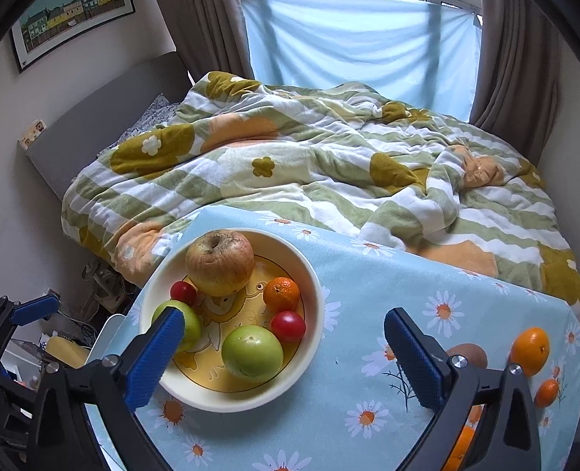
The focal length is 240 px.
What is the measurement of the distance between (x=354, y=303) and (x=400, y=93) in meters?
1.323

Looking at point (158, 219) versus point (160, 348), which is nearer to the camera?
point (160, 348)

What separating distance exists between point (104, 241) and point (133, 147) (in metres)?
0.350

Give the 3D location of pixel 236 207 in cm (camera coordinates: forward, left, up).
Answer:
(61.4, 14.0, 7.5)

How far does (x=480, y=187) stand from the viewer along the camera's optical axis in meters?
0.572

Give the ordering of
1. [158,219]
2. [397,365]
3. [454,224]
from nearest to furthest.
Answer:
1. [397,365]
2. [454,224]
3. [158,219]

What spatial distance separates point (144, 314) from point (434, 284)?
0.336 metres

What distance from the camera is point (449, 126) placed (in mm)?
774

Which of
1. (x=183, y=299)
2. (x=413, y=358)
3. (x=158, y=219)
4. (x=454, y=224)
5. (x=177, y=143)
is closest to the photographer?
(x=413, y=358)

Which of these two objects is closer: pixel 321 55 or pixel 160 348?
pixel 160 348

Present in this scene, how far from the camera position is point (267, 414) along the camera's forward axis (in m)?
0.180

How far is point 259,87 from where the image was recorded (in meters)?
0.793

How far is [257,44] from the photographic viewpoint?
1104mm

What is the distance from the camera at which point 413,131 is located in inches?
29.82

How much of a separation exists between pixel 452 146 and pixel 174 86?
1.476 meters

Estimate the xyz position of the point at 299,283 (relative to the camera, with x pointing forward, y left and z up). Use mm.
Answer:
(247, -10, -51)

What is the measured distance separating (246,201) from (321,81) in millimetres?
1048

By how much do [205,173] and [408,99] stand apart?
1.169 m

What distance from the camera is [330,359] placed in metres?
0.209

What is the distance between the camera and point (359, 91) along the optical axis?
0.928m

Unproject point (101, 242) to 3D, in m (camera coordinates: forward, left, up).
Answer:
(0.656, 0.673, -0.020)

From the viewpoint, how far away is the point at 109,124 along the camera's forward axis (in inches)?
33.13
